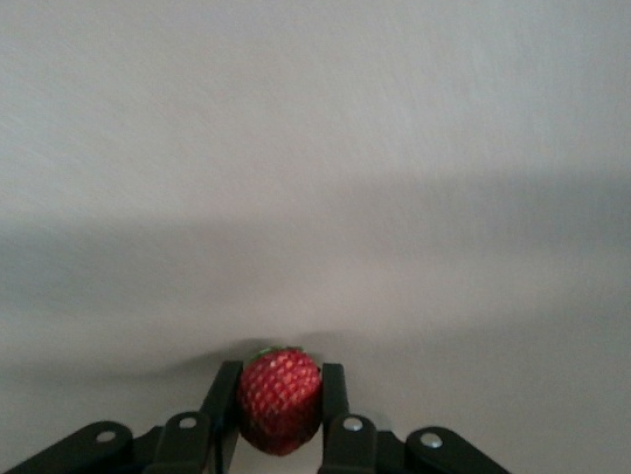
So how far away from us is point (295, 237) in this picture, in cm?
roughly 16.4 centimetres
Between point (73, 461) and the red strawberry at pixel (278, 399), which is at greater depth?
the red strawberry at pixel (278, 399)
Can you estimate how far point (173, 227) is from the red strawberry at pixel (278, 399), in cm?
roughly 7.1 centimetres
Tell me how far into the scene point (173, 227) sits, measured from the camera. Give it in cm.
roughly 16.1 centimetres
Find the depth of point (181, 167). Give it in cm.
roughly 15.9 centimetres
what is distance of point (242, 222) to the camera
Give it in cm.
roughly 16.2 centimetres
